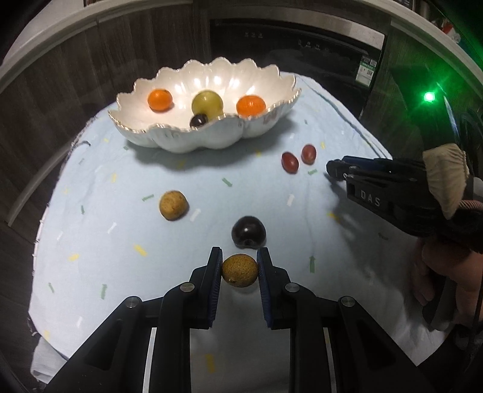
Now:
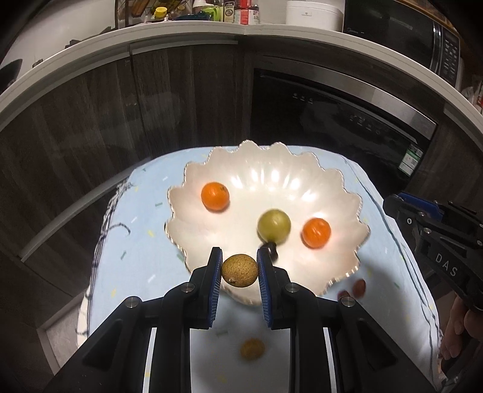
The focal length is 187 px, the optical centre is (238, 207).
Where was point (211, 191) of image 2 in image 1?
[155, 95]
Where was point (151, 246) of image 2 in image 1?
[106, 148]
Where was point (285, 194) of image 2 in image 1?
[227, 94]
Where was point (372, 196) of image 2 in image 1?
[325, 96]
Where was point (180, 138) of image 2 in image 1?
hidden
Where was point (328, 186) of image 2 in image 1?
[266, 79]
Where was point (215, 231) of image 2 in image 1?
[158, 124]
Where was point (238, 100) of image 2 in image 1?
[199, 51]
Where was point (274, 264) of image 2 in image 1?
[207, 135]
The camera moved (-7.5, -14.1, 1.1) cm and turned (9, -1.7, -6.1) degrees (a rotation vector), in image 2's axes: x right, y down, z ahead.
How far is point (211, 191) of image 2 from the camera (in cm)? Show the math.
Match in image 1: (155, 95)
Lens distortion: too large to triangulate
Depth ≈ 27.9 cm
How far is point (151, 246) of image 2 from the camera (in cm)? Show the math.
Match in image 1: (106, 148)
Lens distortion: too large to triangulate
Depth ≈ 25.7 cm
